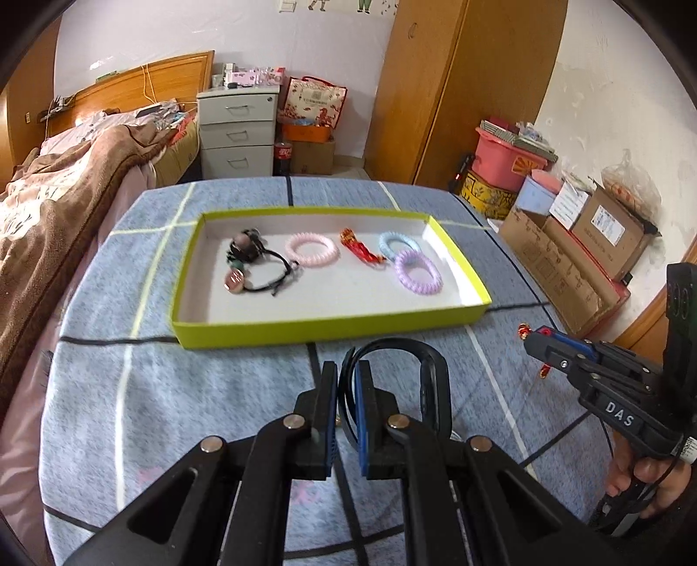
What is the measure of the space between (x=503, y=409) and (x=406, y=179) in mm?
1137

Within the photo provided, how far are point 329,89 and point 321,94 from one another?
60 mm

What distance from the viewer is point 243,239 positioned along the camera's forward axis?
9.98 inches

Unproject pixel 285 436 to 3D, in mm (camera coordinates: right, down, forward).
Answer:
(-16, 38, 66)

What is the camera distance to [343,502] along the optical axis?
13.1 cm

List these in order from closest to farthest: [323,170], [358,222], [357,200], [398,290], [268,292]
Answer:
[268,292] → [398,290] → [358,222] → [357,200] → [323,170]

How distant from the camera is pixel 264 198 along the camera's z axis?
1.114ft

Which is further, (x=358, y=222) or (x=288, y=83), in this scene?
(x=288, y=83)

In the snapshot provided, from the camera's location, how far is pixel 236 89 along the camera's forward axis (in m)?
0.888

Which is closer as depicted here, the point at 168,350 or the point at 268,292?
the point at 168,350

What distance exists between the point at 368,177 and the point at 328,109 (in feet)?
1.785

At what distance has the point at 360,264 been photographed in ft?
0.912

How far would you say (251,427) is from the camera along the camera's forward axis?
157 mm

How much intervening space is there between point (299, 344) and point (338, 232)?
0.156m

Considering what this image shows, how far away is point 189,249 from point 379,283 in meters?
0.186

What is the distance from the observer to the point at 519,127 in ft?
2.595

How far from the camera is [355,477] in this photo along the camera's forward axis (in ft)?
0.473

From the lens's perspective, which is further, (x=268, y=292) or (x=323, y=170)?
(x=323, y=170)

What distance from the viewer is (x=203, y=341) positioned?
0.575 ft

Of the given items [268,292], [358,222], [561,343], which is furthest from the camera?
[358,222]

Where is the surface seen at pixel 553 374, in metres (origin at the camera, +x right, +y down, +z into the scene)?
(0.234, 0.084, 0.223)

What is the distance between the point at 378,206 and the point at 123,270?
13.57 inches

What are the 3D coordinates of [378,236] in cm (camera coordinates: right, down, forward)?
(4.1, -7.7, 31.9)
